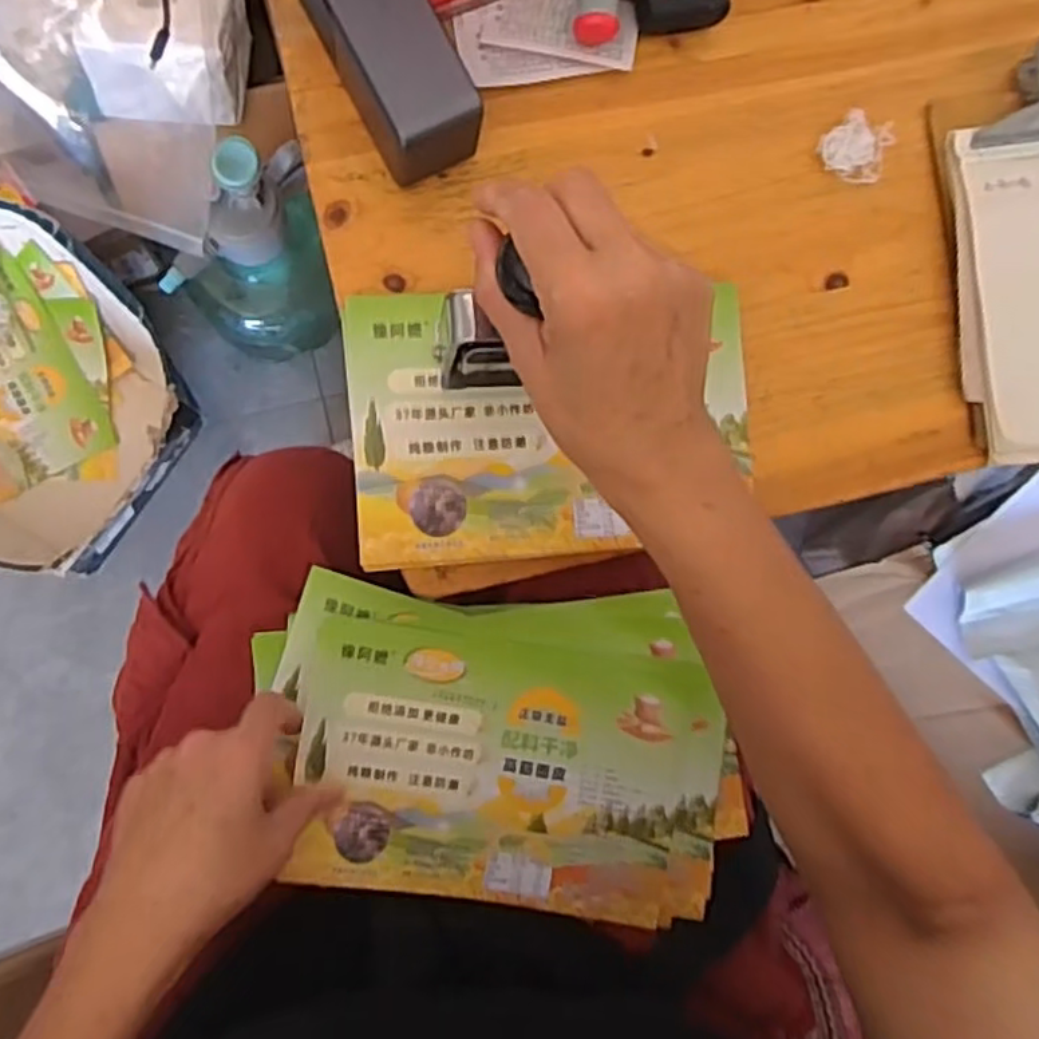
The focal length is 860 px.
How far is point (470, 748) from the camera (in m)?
0.462
